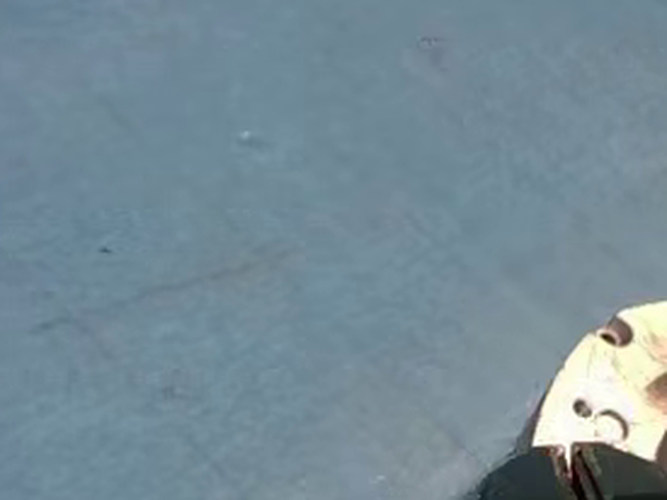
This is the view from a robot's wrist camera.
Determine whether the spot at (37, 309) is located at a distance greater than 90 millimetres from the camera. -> yes
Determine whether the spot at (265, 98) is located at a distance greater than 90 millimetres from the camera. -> yes
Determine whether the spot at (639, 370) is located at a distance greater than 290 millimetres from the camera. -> no
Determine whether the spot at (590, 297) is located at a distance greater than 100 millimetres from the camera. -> yes
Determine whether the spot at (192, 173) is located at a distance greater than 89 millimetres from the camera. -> yes
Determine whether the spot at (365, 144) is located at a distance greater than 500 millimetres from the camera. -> no
